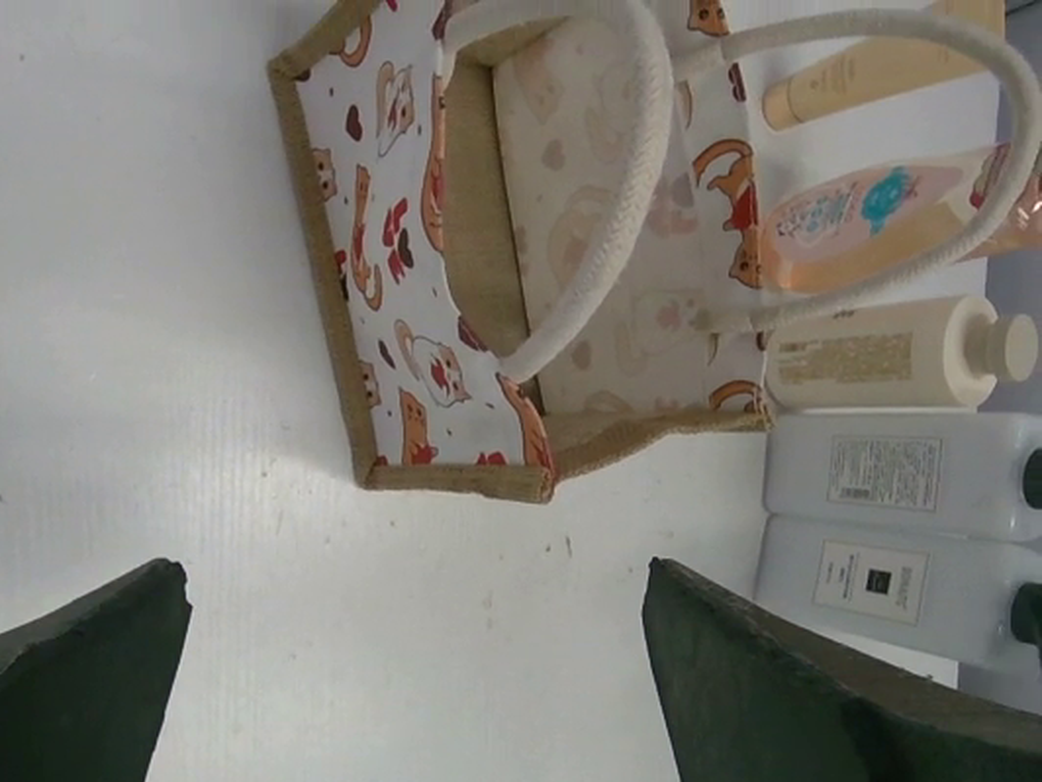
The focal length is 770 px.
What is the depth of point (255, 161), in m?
0.375
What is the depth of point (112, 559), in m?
0.356
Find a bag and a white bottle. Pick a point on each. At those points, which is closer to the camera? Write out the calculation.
Bag: at (418, 106), depth ≈ 26.3 cm
White bottle: at (921, 353), depth ≈ 46.1 cm
Compare the depths: 26.3 < 46.1
Closer: bag
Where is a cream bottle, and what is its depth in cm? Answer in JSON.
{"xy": [874, 69], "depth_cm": 48.0}
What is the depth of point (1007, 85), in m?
0.271
